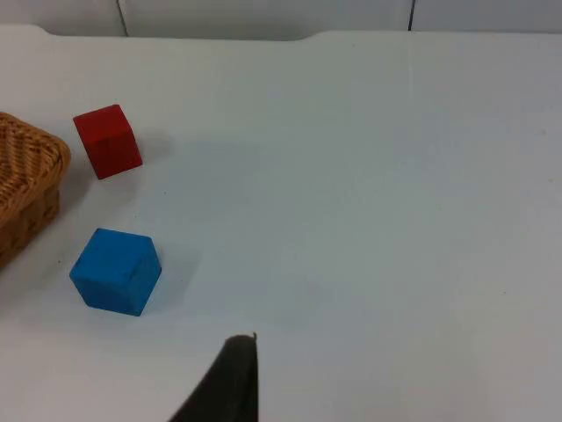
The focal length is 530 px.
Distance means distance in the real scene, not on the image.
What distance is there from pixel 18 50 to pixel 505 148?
629 mm

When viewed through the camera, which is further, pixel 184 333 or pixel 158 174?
pixel 158 174

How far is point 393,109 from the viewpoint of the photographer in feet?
2.027

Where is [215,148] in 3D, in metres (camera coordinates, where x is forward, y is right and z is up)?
(0.586, -0.070, 0.086)

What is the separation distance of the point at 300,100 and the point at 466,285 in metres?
0.298

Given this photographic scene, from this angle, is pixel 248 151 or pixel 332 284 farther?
pixel 248 151

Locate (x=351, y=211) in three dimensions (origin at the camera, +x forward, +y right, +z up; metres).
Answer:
(0.518, 0.070, 0.014)

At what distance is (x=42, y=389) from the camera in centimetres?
41.4

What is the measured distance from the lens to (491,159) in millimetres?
557

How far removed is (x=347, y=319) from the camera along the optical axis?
17.39 inches

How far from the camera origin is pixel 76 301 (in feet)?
1.523

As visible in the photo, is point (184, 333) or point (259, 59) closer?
point (184, 333)

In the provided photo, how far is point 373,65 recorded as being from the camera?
26.57 inches

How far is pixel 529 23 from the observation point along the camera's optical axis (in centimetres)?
70.5

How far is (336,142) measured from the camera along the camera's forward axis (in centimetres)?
58.3

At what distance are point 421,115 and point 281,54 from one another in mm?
206

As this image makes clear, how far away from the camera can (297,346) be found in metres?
0.427

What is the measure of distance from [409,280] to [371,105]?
245mm

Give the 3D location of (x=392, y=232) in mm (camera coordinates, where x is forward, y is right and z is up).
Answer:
(499, 105, -6)

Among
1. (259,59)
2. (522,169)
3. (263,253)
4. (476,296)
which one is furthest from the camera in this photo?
(259,59)

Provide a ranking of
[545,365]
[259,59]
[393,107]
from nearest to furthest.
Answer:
[545,365] → [393,107] → [259,59]

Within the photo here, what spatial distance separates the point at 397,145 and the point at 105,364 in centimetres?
36.2

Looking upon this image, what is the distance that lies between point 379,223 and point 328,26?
35.3 cm
